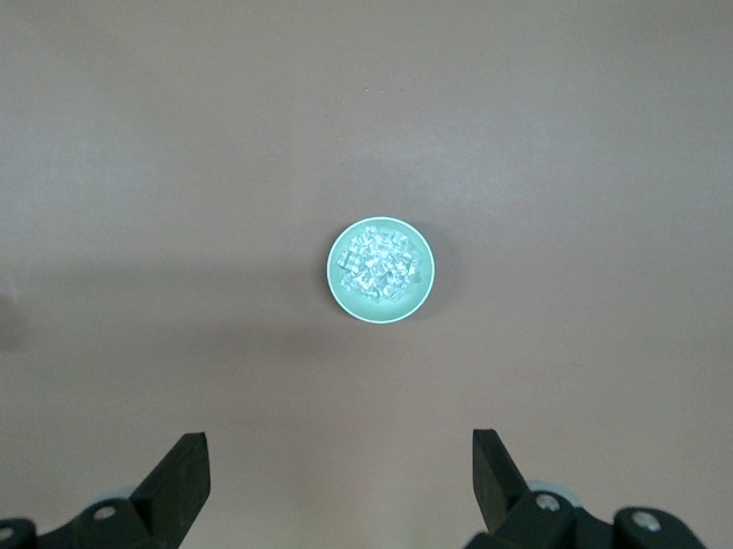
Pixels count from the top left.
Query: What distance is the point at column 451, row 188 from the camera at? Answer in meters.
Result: 0.595 meters
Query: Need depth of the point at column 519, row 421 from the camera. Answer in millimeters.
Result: 639 millimeters
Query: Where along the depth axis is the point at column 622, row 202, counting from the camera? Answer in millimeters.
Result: 592 millimeters
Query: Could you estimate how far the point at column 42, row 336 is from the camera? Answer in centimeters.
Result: 63.6 centimeters
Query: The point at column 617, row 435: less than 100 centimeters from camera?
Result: Yes
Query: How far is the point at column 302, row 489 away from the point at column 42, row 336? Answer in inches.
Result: 17.1 inches
